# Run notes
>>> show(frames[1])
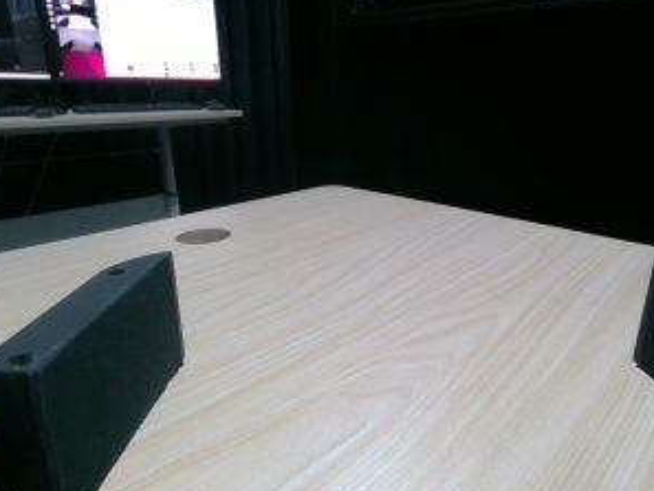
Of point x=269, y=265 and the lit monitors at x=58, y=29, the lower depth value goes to point x=269, y=265.
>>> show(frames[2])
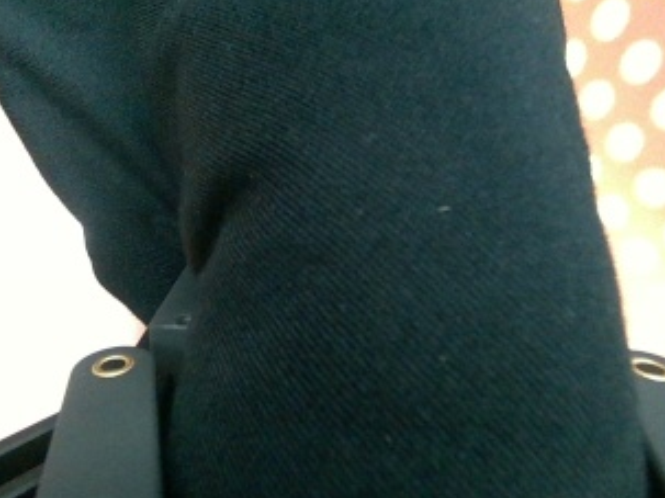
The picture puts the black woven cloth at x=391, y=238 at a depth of 6.1 centimeters.
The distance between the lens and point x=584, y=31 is 14.0 centimeters.
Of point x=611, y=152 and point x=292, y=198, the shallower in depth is point x=292, y=198.
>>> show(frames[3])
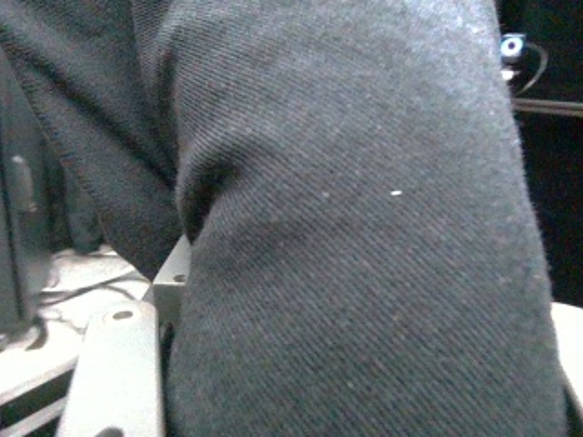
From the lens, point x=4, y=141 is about 125.4 centimeters away.
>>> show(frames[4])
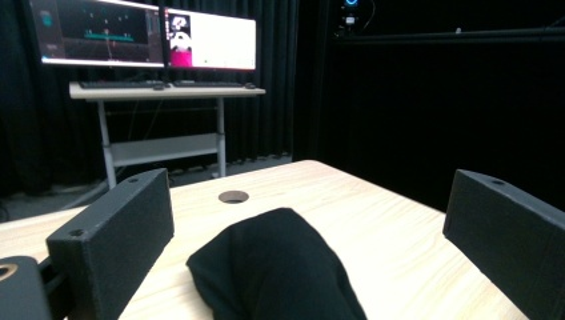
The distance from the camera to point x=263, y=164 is 266.5 centimeters.
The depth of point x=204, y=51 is 191.9 centimeters.
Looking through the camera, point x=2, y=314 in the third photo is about 141.2 centimeters away.
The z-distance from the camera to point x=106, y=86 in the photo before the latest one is 10.3 centimeters.
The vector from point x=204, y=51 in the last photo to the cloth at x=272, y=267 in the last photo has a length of 195.3 centimeters.
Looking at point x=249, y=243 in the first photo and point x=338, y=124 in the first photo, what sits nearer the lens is point x=249, y=243 in the first photo.
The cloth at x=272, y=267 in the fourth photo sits 21.3 centimeters from the camera.
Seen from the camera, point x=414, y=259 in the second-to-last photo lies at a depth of 5.9 centimeters.
